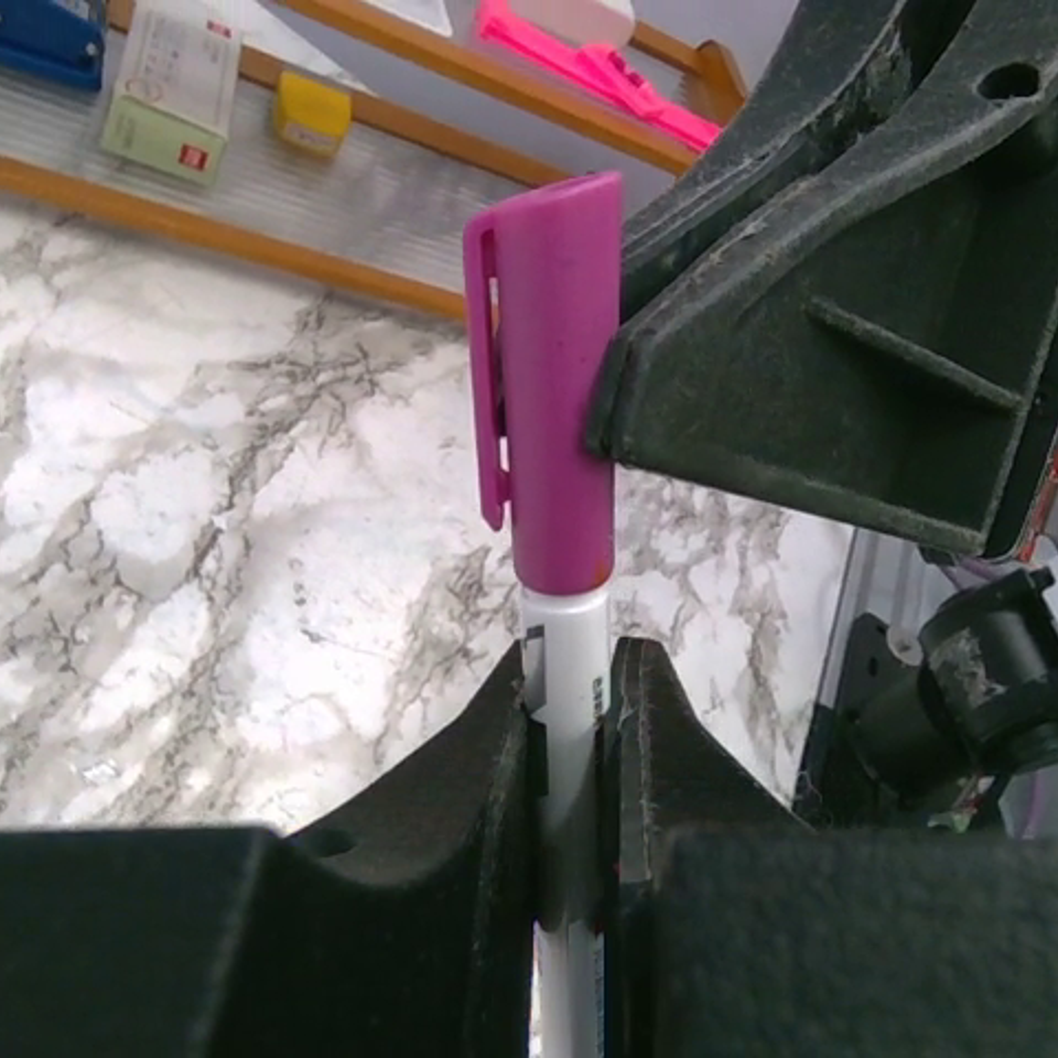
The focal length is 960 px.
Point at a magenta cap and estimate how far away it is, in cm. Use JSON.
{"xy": [547, 236], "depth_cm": 8.5}
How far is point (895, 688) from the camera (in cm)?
52.5
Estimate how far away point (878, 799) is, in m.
0.526
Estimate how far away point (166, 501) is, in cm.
41.0
